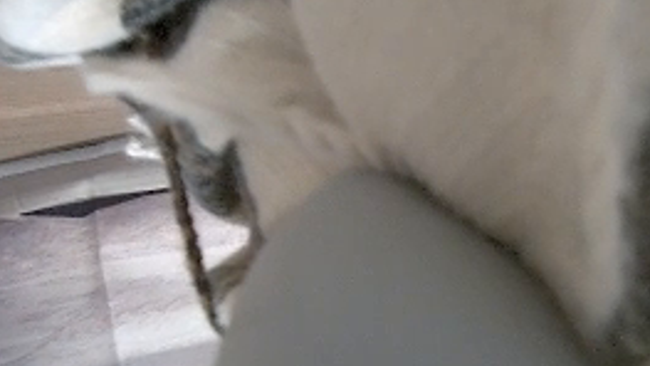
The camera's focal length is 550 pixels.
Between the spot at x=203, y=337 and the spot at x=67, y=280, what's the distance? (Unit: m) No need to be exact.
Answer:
0.10
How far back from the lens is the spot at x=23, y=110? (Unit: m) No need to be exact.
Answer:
0.44
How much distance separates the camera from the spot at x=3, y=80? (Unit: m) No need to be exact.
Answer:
0.39
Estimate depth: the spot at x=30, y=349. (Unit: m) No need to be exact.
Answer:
0.48
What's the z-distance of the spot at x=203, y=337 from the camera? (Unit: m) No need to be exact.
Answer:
0.46
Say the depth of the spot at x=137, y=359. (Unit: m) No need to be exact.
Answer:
0.46
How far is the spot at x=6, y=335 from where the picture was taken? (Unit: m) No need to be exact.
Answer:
0.48
